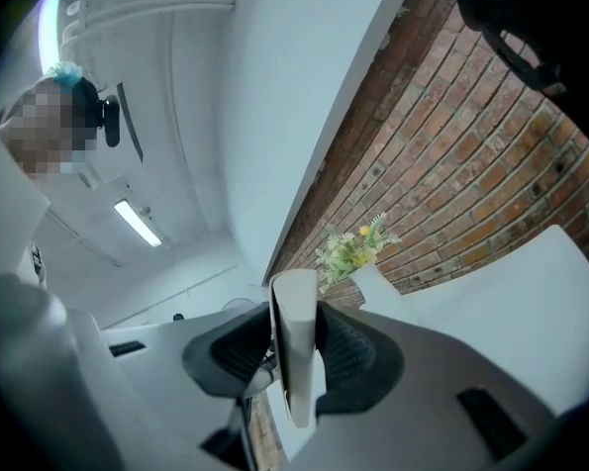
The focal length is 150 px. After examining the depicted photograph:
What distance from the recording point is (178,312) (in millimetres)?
2536

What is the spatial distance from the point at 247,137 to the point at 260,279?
7.749 ft

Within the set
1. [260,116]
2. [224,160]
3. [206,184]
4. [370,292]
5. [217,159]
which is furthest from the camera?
[206,184]

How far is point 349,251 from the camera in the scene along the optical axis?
1.134 ft

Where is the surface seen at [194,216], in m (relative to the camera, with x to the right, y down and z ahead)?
(-2.099, -0.391, 2.761)

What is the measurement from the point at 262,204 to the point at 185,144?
153.2cm

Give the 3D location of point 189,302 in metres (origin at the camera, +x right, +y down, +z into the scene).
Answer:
(-2.260, 1.474, 2.696)

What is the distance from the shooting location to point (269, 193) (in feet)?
3.44

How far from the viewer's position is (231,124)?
1106mm

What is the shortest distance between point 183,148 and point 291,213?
6.132 feet

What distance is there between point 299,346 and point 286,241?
141.8 centimetres

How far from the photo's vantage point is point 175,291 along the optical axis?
2714mm

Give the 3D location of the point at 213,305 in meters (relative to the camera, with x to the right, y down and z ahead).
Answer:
(-1.710, 1.497, 2.783)

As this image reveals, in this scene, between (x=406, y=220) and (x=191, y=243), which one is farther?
(x=191, y=243)

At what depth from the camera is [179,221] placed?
261.0 centimetres

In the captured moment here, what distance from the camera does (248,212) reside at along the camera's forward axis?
163.9 cm

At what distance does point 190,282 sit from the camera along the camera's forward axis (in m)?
2.89

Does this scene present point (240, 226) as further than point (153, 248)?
No

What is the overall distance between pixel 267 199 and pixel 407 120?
96.7cm

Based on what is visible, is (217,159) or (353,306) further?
(217,159)

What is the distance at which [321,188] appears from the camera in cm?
82.6

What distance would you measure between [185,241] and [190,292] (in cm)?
126.7

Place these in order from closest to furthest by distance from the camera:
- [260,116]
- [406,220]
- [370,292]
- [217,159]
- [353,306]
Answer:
1. [370,292]
2. [406,220]
3. [260,116]
4. [353,306]
5. [217,159]
